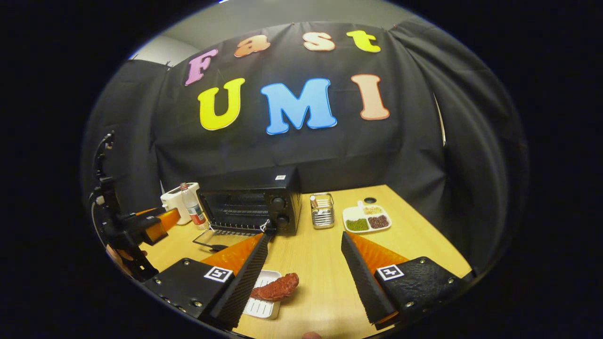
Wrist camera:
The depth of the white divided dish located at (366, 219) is 42.8cm.
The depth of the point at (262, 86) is 62.6cm.
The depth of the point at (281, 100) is 64.6cm.
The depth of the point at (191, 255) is 31.1cm.
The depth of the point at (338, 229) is 43.1cm.
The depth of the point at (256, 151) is 72.3cm.
